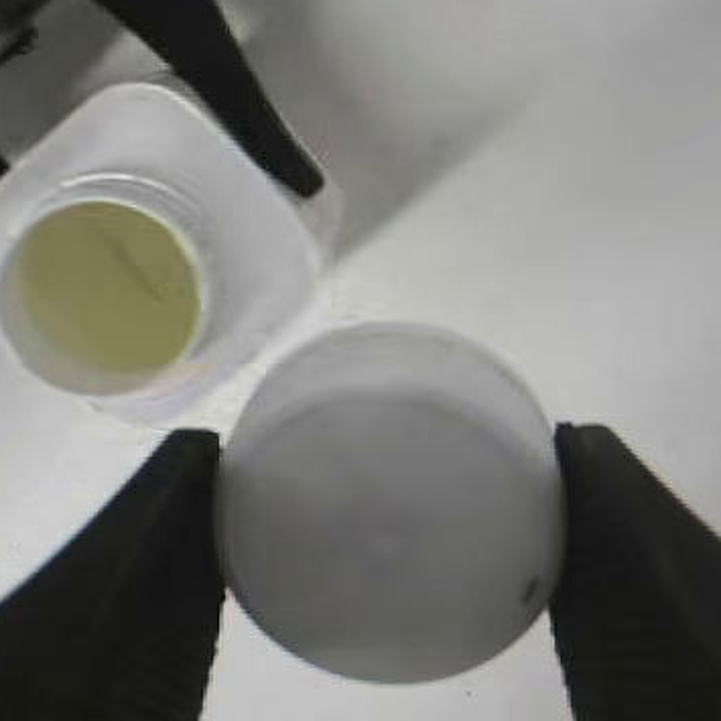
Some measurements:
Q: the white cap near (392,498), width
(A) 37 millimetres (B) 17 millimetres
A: A
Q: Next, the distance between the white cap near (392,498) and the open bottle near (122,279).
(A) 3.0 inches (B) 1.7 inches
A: A
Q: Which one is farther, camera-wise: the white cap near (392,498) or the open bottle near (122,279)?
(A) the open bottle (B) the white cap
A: A
